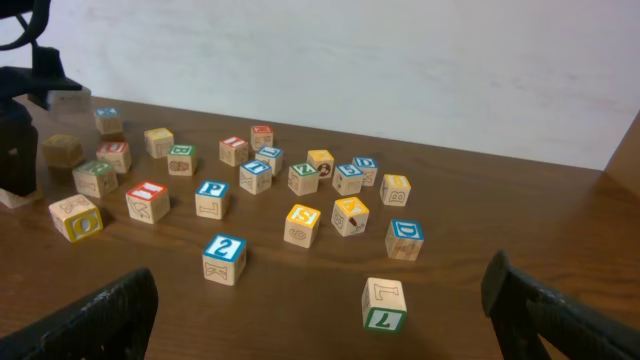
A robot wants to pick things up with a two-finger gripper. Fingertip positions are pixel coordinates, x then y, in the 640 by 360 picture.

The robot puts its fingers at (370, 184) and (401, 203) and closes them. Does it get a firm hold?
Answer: No

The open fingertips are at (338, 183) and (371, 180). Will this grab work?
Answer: No

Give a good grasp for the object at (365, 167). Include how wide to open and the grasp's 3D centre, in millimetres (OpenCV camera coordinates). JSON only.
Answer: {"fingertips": [[324, 183], [366, 194]], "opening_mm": 58, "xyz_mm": [38, 14, 438]}

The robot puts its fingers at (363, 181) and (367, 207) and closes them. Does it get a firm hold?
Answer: No

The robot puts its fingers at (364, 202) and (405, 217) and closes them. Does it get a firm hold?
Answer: No

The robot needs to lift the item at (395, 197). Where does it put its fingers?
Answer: [[373, 194], [411, 198]]

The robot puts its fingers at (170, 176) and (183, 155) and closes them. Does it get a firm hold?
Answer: Yes

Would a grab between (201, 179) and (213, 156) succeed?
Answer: No

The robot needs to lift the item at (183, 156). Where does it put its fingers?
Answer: [[160, 163], [207, 166]]

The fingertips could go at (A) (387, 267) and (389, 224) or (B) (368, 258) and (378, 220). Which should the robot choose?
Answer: A

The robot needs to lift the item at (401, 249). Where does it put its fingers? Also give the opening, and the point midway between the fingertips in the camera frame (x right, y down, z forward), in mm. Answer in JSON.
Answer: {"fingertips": [[376, 243], [424, 249]], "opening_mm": 54, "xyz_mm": [91, 74, 354]}

